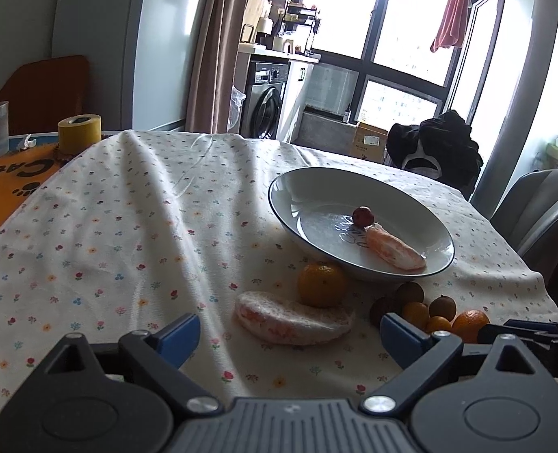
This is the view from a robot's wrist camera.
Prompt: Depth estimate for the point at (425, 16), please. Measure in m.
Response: 1.98

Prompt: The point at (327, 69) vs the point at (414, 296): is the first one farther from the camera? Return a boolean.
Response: true

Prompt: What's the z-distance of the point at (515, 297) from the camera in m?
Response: 0.29

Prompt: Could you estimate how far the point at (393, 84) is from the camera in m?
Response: 2.42

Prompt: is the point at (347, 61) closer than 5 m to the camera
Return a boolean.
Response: true

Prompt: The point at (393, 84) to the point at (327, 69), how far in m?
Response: 0.64

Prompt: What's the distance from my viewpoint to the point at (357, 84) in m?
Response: 2.56

